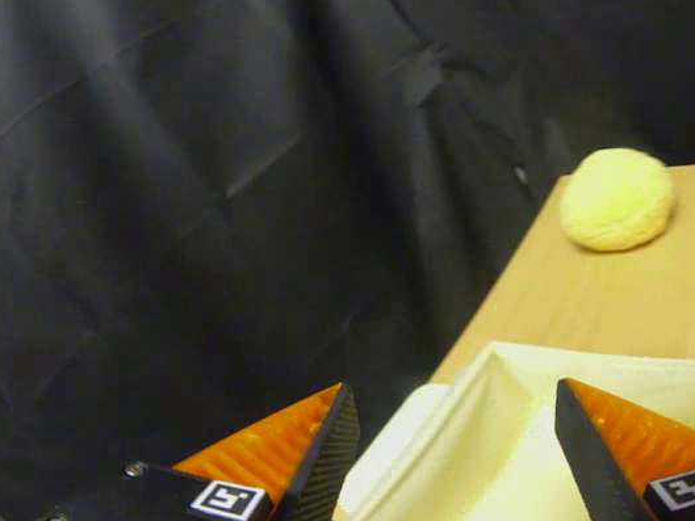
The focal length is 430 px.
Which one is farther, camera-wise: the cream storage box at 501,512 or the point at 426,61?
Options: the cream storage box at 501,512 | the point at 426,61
the point at 426,61
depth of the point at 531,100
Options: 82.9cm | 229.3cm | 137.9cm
82.9cm
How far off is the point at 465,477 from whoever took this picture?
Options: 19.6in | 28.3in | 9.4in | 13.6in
13.6in
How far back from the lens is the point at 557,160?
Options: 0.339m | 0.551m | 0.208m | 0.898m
0.898m
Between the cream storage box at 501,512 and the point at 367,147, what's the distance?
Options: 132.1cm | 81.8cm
81.8cm
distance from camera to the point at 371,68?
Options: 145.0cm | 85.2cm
85.2cm
